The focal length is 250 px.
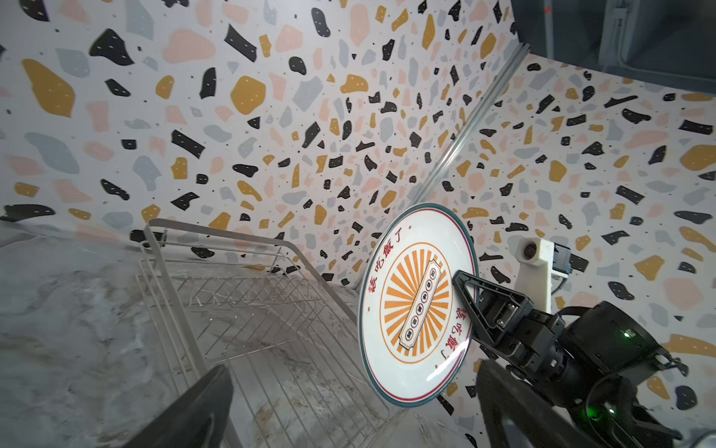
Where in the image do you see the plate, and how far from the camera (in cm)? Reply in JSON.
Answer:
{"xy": [416, 306], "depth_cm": 25.1}

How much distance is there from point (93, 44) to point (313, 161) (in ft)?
1.247

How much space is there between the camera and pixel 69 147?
0.371 metres

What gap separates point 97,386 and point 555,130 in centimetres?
109.4

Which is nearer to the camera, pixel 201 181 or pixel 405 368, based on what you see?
pixel 405 368

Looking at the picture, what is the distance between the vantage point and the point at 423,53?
0.637 meters

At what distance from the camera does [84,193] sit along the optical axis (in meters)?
0.407

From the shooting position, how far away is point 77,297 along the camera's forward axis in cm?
32.9

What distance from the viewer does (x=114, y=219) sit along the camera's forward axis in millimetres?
447

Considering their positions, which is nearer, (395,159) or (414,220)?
(414,220)

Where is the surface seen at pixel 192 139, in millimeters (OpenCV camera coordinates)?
(-291, -164, 453)

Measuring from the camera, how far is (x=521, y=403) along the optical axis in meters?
0.071

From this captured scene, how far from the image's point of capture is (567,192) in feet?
2.285

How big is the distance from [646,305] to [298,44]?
911 mm

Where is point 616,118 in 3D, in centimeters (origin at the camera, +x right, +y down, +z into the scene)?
(70.8, -29.7, 67.5)

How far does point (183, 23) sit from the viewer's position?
373 mm

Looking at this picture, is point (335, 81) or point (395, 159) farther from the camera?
point (395, 159)

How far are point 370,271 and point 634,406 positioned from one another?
0.349 metres
